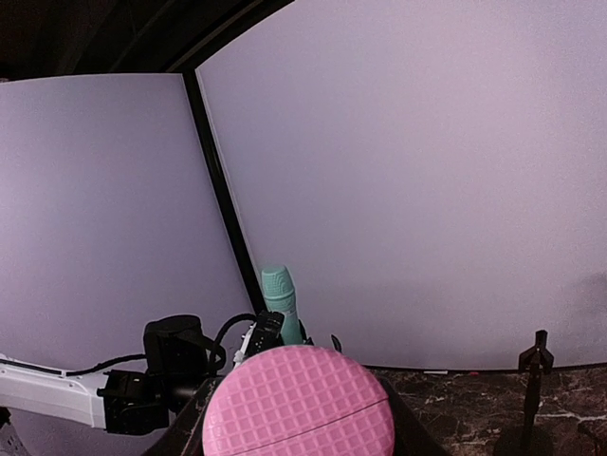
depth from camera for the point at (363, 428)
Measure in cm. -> 5.7 cm
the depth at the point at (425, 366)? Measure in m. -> 0.722 m
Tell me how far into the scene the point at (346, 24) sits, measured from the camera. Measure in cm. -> 58.9 cm
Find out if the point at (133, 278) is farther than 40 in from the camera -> No
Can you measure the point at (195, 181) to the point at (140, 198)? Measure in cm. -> 18.2 cm
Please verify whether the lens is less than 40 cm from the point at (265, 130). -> No
